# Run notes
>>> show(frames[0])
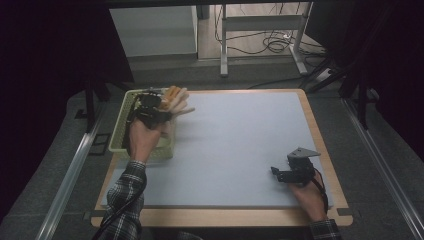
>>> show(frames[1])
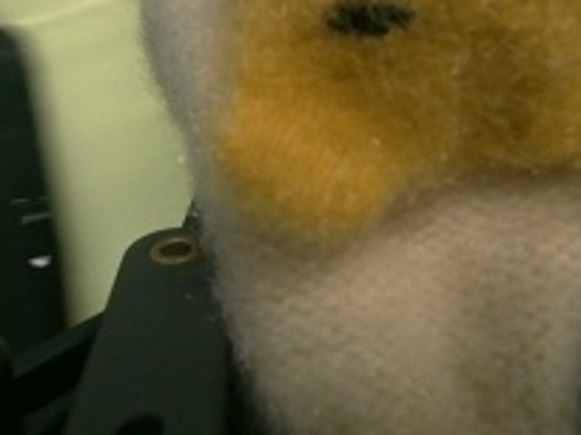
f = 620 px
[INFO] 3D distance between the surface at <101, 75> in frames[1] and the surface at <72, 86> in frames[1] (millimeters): 12
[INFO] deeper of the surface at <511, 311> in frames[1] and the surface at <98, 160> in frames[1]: surface at <98, 160> in frames[1]
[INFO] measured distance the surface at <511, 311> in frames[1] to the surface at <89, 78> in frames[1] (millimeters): 236
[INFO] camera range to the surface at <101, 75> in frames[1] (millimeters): 261
